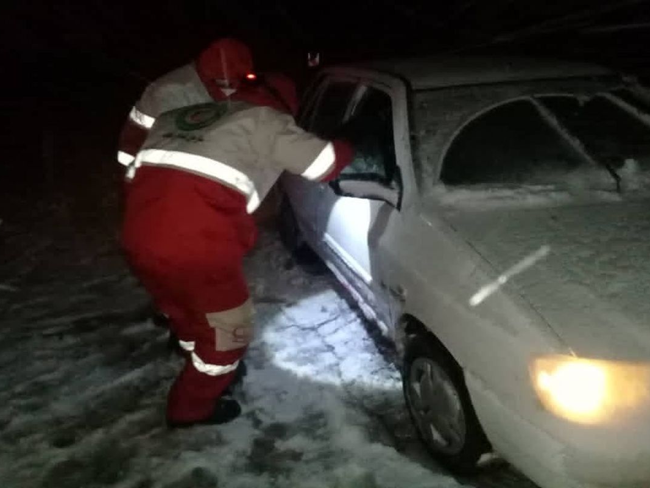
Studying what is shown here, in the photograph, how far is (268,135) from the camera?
2910 mm

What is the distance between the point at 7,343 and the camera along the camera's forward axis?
4.31 meters

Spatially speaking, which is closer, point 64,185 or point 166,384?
point 166,384

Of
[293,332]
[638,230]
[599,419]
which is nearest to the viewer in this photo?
[599,419]

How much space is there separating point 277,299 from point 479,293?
7.77 ft

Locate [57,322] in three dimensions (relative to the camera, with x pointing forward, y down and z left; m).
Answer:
(4.57, 0.51, 1.71)

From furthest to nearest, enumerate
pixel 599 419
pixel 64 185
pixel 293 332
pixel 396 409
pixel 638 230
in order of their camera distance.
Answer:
pixel 64 185
pixel 293 332
pixel 396 409
pixel 638 230
pixel 599 419

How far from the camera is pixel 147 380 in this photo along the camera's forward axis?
3.83 m

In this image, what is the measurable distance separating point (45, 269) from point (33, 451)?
2.60 metres

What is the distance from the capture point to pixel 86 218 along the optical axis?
7036 mm

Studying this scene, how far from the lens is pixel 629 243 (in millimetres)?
2746

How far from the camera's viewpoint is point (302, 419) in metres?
3.41

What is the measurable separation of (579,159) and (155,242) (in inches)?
75.1

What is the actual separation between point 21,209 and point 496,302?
630 centimetres

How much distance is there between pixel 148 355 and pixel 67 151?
25.1 feet

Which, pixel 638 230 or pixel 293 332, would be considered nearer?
pixel 638 230

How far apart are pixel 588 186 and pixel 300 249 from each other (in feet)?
8.01

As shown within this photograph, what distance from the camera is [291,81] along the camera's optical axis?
157 inches

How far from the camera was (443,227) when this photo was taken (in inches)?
113

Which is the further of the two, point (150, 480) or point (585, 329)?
point (150, 480)

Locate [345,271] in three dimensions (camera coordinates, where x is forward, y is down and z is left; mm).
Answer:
(3929, 148, -113)

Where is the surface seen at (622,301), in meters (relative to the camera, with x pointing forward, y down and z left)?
(2.40, 0.19, -0.99)

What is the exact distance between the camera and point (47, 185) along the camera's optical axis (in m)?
8.61
